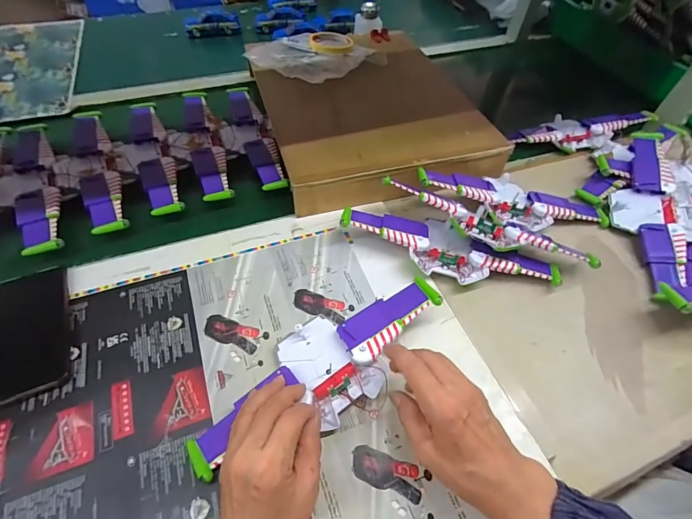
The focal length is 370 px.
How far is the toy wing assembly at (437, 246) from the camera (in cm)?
49.5
